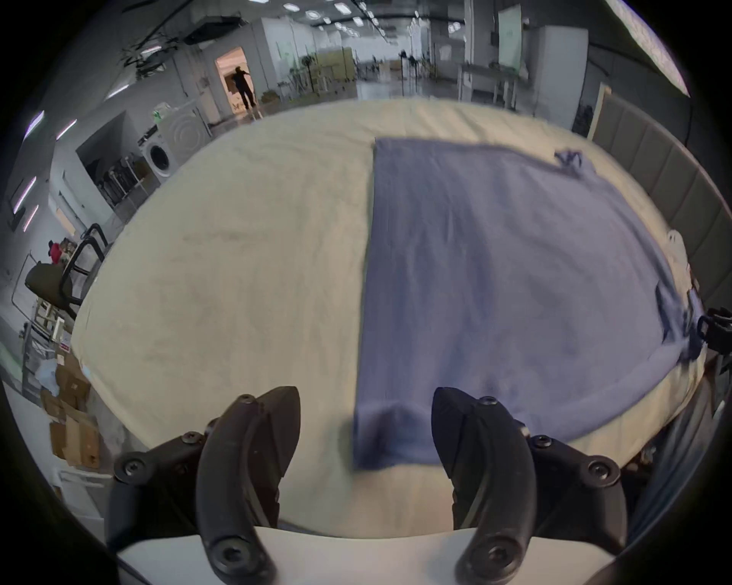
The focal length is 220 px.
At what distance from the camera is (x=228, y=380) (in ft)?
0.491

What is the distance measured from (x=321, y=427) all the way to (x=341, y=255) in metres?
0.150

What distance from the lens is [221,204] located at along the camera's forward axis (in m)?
0.295

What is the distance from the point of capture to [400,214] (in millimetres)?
230

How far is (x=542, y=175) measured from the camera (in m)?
0.278

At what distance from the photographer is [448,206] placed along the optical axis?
0.772 feet

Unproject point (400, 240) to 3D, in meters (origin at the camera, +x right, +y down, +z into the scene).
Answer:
(0.034, -0.052, 0.209)

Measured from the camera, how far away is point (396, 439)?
0.403 feet

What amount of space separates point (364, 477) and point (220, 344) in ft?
0.532

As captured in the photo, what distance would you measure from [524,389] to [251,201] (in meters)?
0.396

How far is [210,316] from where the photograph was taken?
7.13 inches

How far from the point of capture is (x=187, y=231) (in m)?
0.271

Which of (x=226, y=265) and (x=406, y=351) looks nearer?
(x=406, y=351)

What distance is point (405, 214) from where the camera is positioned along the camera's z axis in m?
0.230

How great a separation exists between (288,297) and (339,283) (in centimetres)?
4.7

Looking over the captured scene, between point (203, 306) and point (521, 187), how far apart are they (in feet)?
1.486

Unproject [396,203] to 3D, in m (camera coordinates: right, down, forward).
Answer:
(0.036, -0.106, 0.241)

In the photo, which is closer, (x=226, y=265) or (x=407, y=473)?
(x=407, y=473)

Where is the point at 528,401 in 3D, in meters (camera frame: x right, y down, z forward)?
(0.126, 0.084, 0.124)

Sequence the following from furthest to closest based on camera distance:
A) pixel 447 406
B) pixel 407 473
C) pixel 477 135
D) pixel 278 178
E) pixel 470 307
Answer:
1. pixel 477 135
2. pixel 278 178
3. pixel 470 307
4. pixel 407 473
5. pixel 447 406

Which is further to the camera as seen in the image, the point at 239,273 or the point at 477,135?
the point at 477,135

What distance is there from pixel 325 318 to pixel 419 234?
4.96 inches

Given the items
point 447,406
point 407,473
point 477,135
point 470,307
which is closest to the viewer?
point 447,406
